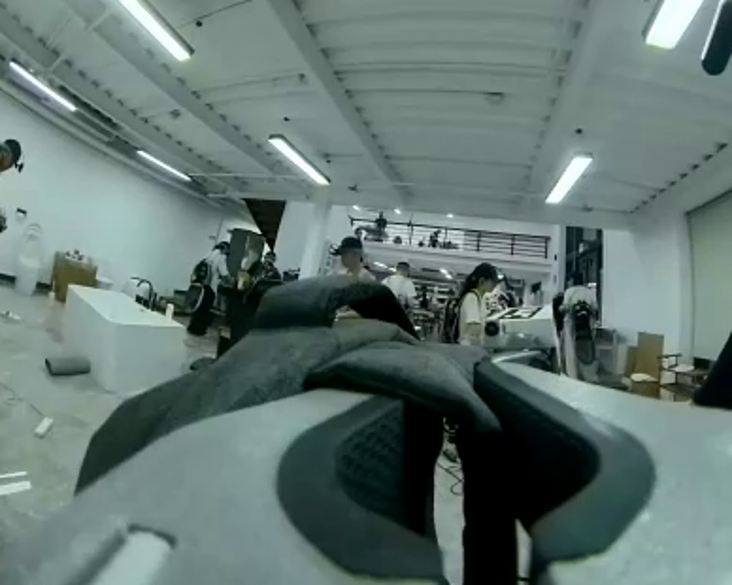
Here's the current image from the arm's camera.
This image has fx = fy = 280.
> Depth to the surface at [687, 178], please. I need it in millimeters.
Somewhere near 1748 mm.
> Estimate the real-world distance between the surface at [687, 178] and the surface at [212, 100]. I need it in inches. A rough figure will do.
They're about 226 in apart.
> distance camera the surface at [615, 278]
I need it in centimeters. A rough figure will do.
348 cm.
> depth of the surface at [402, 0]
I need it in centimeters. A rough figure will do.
The surface at [402, 0] sits about 120 cm away.
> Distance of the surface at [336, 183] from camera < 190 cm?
no
